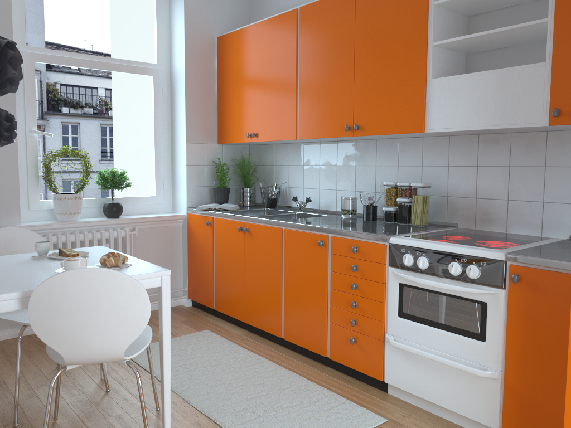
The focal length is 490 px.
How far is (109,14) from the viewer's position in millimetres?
3991

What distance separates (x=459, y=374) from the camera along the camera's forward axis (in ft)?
7.55

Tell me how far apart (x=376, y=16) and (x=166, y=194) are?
236 centimetres

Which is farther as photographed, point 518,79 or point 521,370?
point 518,79

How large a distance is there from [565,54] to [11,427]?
3035 millimetres

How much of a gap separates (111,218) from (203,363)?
4.89 feet

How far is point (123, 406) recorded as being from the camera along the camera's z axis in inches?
99.4

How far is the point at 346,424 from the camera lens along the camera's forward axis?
7.68 ft

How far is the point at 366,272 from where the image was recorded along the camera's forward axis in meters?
2.71

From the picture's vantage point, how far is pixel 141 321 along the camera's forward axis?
191 cm

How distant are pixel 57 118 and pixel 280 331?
2316 mm

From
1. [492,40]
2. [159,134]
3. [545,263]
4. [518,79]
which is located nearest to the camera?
[545,263]

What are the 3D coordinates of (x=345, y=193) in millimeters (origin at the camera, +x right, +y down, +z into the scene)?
(560, -115, 3702)

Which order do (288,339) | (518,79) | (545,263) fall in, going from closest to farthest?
(545,263) < (518,79) < (288,339)

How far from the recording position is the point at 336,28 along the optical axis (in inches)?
126

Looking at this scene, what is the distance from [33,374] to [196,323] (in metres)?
1.25

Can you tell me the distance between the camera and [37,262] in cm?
234

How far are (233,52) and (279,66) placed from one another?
63cm

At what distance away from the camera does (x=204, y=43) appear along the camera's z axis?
13.9ft

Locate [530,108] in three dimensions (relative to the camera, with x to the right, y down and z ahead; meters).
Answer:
(1.21, -0.46, 2.30)

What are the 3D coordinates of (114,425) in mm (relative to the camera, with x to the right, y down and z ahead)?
(-742, 1029, 2342)

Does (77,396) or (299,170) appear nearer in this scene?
(77,396)

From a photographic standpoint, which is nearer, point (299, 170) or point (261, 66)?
point (261, 66)
